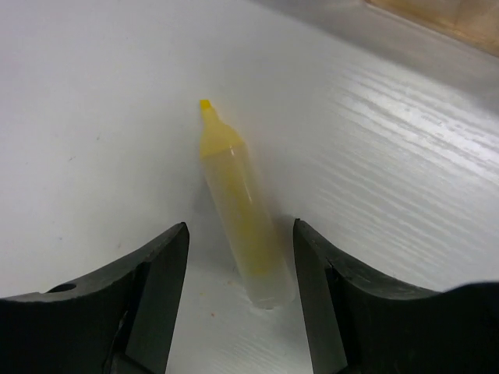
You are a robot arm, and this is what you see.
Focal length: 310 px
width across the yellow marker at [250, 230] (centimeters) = 2.3
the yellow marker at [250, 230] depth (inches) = 5.8
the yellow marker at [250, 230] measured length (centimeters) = 10.6
